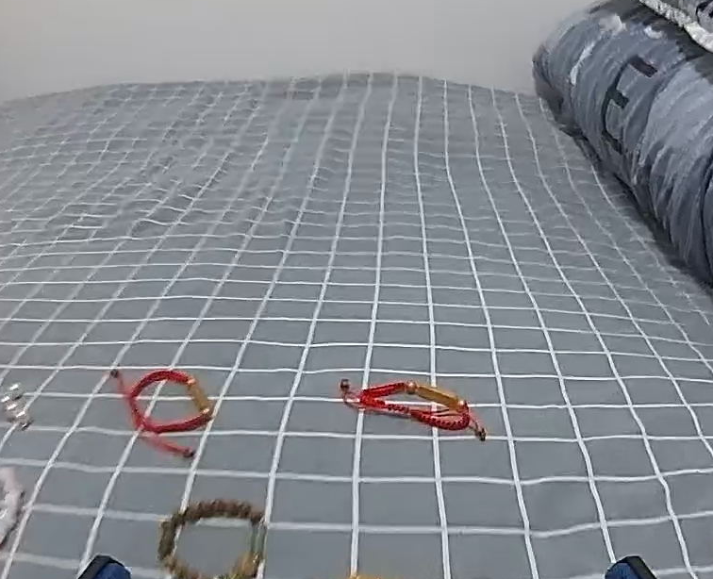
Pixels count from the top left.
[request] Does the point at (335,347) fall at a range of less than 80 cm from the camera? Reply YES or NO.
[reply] YES
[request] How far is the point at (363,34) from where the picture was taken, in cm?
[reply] approximately 112 cm
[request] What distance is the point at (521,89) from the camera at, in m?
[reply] approximately 1.16 m
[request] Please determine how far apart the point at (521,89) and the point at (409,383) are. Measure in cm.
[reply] approximately 95 cm
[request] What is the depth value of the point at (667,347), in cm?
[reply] approximately 47 cm
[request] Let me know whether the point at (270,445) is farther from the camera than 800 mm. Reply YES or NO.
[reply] NO
